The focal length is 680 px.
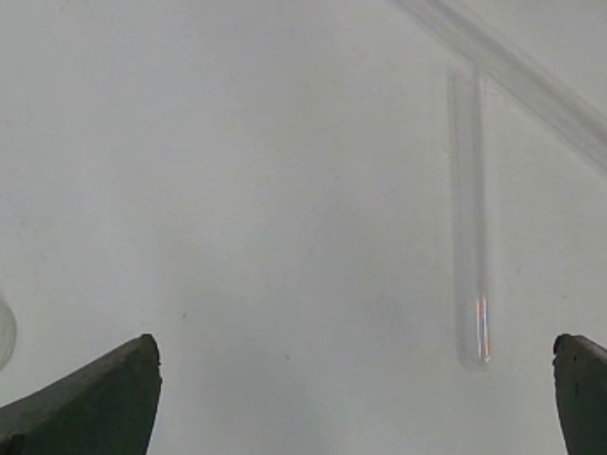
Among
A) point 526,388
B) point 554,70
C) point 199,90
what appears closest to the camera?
point 526,388

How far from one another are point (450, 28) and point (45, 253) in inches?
9.36

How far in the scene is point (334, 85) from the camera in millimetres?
354

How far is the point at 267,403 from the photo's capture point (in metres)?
0.321

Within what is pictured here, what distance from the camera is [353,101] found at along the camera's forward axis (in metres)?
0.350

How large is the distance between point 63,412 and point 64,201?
27.3 centimetres

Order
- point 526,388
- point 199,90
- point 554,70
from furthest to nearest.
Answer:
point 199,90 → point 554,70 → point 526,388

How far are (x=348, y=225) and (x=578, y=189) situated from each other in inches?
4.48

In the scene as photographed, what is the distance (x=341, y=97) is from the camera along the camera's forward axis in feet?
1.153

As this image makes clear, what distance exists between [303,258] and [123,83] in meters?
0.137

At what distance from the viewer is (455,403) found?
0.307m

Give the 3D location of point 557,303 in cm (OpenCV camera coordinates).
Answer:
(12.1, 3.6, 30.9)

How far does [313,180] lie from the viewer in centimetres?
34.3

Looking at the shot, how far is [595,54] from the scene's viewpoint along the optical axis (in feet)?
1.098

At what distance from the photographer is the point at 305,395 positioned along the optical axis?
12.57 inches

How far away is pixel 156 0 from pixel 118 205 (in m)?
0.114

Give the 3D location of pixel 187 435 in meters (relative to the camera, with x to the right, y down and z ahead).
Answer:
(-0.055, 0.100, 0.324)

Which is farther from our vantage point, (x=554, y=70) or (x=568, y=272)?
(x=554, y=70)

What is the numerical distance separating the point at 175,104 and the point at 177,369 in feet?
0.450

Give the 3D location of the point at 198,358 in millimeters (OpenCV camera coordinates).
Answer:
(-51, 64, 332)

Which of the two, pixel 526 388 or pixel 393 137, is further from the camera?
pixel 393 137

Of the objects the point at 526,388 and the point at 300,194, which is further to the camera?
the point at 300,194

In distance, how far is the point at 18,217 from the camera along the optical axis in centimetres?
36.5
